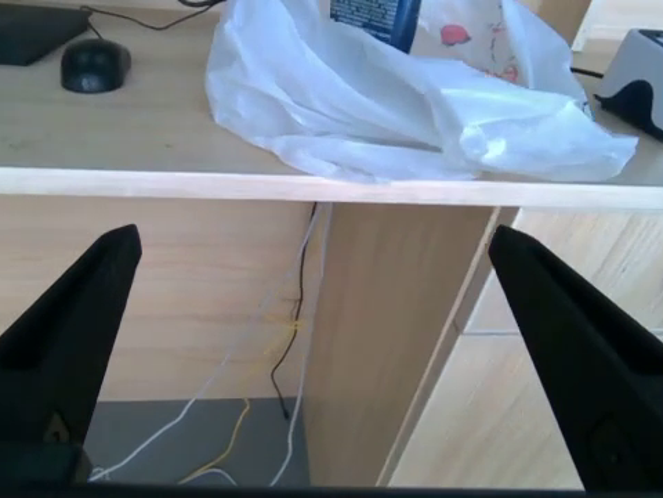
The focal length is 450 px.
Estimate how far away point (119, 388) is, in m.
1.13
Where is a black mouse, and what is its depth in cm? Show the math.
Position in the image: (97, 61)
Opposite edges: (61, 66), (129, 66)
Size in pixels = 129 - 61 = 68 px
Physical size ~ 5.5 cm
Depth = focal length * physical size / size in pixels = 450 * 5.5 / 68 = 36.4 cm
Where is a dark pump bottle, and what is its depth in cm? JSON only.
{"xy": [383, 25], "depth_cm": 31.1}
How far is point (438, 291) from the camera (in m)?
0.42
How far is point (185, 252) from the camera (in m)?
0.88
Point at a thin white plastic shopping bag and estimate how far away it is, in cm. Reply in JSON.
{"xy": [366, 112], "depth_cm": 26.4}
